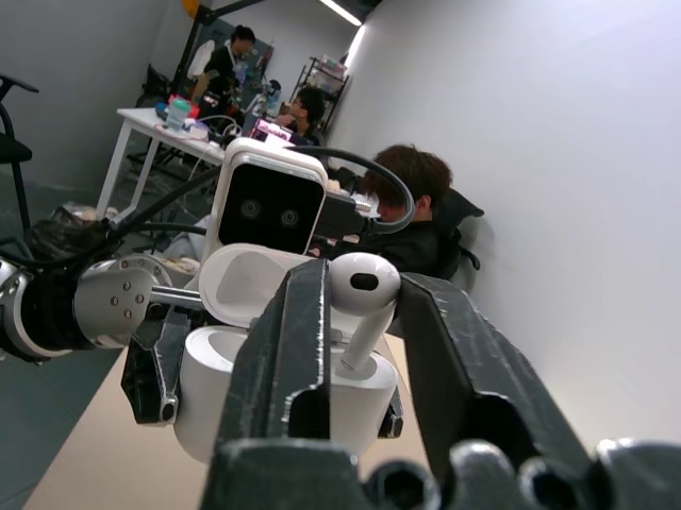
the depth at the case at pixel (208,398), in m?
0.111 m
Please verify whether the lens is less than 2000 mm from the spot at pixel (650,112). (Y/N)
Y
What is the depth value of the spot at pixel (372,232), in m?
0.209 m
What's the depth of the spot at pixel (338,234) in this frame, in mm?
204 mm
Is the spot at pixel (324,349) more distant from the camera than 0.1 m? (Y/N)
N
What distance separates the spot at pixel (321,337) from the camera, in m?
0.065 m
